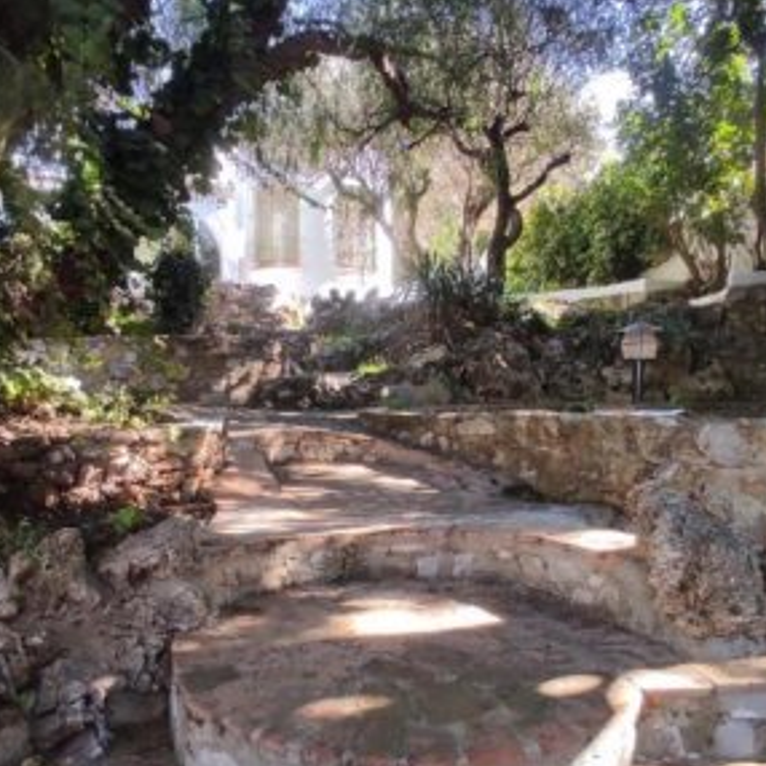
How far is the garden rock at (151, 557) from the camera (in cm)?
276.2
